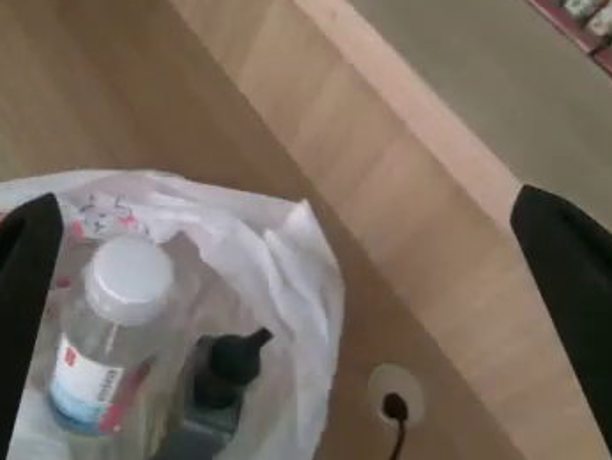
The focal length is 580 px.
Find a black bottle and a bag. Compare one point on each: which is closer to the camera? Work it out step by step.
Black bottle: at (195, 429), depth ≈ 33.5 cm
Bag: at (243, 239), depth ≈ 38.9 cm
Comparison: 33.5 < 38.9
Closer to the camera: black bottle
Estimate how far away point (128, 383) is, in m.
0.314
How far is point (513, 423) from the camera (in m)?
0.512
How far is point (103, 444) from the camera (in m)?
0.384
